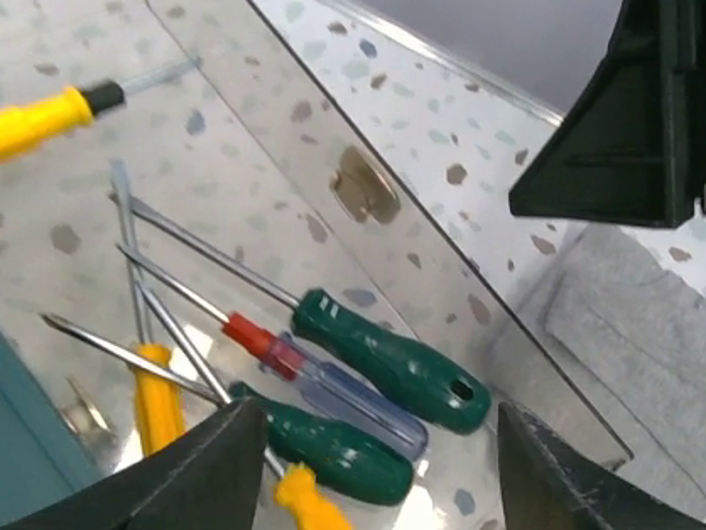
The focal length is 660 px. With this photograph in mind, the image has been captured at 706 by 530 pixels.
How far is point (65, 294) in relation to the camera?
1.237 feet

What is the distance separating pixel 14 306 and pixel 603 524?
0.361 meters

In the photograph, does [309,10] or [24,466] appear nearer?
[24,466]

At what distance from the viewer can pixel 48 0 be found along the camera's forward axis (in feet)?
1.489

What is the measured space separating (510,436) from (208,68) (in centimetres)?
38.8

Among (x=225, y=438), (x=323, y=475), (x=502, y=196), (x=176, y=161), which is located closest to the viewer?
(x=225, y=438)

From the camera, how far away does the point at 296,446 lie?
0.264 metres

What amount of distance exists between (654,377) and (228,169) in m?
0.304

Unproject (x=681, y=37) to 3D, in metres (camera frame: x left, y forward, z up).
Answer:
(-0.102, 0.199, 0.071)

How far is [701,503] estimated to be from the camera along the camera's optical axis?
38.5 centimetres

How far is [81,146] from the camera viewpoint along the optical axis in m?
0.416

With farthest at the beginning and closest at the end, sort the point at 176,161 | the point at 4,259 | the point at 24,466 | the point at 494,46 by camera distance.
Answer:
the point at 494,46, the point at 176,161, the point at 4,259, the point at 24,466

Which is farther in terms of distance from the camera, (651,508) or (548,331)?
(548,331)

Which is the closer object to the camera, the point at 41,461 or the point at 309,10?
the point at 41,461

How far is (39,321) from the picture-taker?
1.209ft

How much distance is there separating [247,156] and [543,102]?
0.845ft

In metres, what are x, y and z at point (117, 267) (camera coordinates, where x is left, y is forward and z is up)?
(0.134, 0.390, -0.002)

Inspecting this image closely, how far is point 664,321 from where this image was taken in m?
0.421

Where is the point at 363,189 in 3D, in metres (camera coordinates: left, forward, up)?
(-0.006, 0.308, 0.034)

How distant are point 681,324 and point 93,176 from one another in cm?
38.6

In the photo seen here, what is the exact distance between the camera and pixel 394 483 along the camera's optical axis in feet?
0.872

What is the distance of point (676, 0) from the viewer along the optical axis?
0.196m

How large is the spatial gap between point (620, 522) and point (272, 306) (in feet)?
1.099
